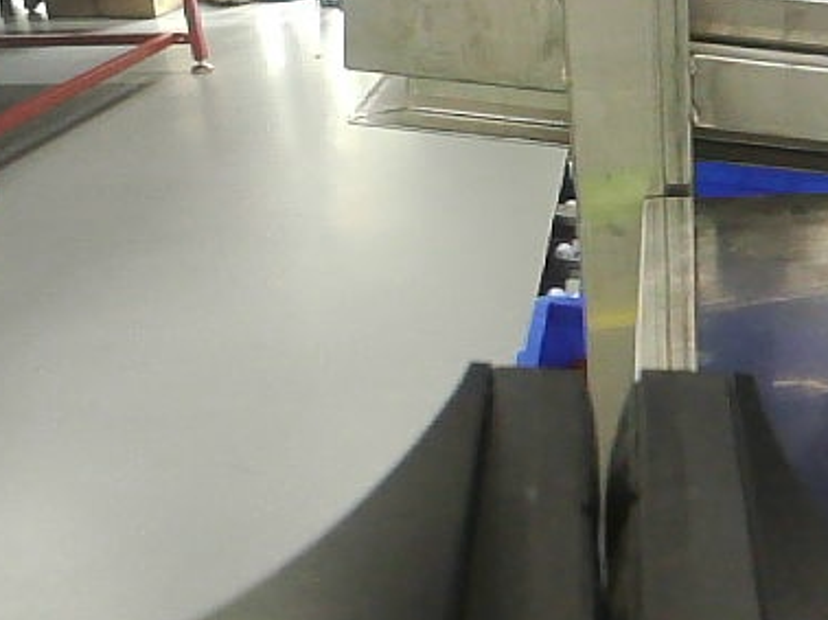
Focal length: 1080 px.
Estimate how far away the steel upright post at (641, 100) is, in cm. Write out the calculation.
Actual size ≈ 6.2 cm
Edge pixels: (569, 101), (688, 100)
Apparent size = √((688 - 569)² + (101 - 100)²) = 119 px
Distance from the camera = focal length × actual size / apparent size = 1080 × 6.2 / 119 = 56.3 cm
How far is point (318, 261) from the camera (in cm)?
230.3
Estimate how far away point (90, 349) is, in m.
1.992
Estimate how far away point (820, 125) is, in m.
0.575
